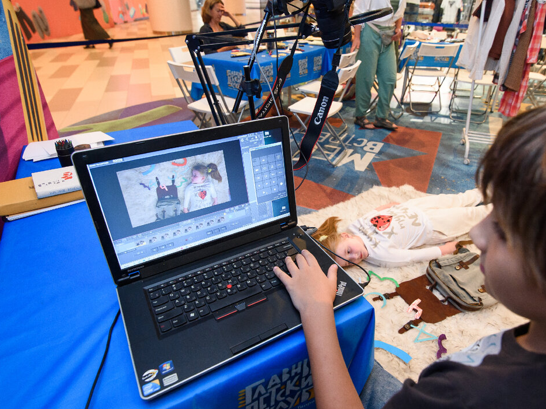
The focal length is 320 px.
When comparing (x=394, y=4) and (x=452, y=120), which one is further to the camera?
(x=452, y=120)

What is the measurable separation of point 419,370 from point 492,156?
3.83ft

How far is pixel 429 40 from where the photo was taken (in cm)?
403

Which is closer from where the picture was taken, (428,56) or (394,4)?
(394,4)

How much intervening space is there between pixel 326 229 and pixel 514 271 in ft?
4.68

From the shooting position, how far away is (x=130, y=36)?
9.02 meters

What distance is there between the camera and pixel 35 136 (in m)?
1.87

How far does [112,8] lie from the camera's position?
947 cm

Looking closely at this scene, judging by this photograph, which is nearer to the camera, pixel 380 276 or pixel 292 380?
pixel 292 380

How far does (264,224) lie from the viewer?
84 centimetres

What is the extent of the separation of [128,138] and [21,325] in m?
0.99

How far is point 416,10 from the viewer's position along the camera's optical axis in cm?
595

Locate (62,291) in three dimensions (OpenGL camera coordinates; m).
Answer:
(-0.47, -0.19, -0.73)

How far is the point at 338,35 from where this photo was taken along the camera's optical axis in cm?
80

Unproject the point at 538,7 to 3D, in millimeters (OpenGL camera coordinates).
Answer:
(1823, 1351, -2122)

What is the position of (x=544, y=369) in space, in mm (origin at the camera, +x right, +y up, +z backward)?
(318, -193, -360)

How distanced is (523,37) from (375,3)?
1.42 metres

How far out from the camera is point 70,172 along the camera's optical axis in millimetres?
1093

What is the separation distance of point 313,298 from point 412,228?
133cm

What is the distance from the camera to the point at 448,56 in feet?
11.6

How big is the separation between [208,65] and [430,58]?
2856mm

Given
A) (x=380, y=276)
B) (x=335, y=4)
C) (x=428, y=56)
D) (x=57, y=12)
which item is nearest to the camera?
(x=335, y=4)

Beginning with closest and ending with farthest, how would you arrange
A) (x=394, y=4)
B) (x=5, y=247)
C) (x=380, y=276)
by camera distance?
(x=5, y=247) → (x=380, y=276) → (x=394, y=4)
